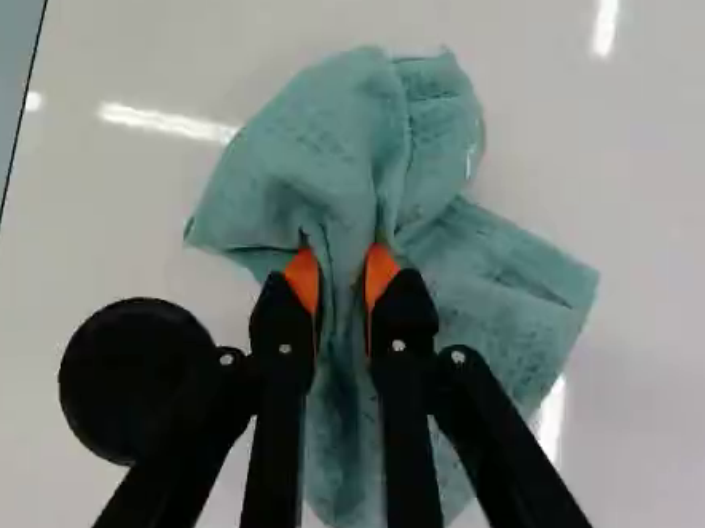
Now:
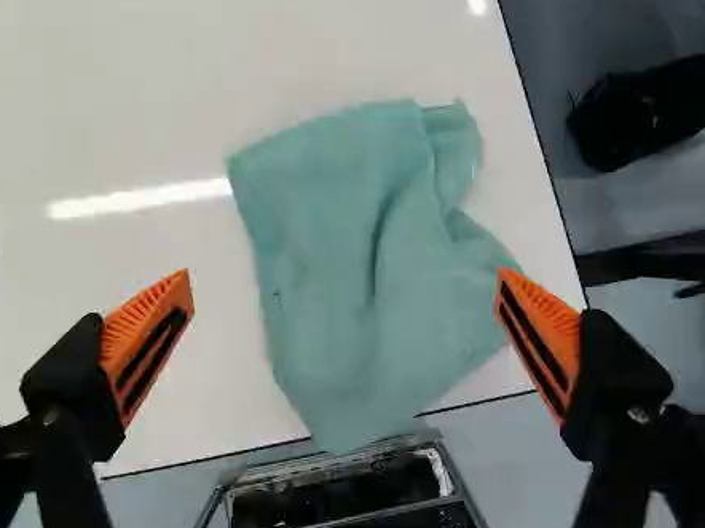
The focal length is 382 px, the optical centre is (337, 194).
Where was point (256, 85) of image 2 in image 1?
[670, 277]
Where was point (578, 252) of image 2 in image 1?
hidden
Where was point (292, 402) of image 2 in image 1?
out of view
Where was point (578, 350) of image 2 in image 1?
on the gripper
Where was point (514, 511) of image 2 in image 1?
out of view
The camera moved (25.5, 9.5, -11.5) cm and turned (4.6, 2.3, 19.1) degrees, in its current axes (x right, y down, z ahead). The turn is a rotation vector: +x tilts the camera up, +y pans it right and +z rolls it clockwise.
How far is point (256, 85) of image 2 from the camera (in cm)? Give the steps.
Match in image 1: (670, 277)
Lens distortion: small
With the camera's turn undone = (670, 277) rotated by (-4.6, -2.3, -19.1) degrees = (660, 196)
Disparity in x = 660 - 256 = 404 px
Pixels from centre = 660 - 337 = 323 px
Depth = (focal length * move right - pixels from centre * move ahead) / disparity = (382 * 25.5 - 323 * (-11.5)) / 404 = (9741 - (-3714.5)) / 404 = 13455.5 / 404 = 33.3 cm
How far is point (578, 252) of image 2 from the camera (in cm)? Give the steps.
Match in image 1: hidden, so can't triangulate
Depth by eye: about 109.1 cm
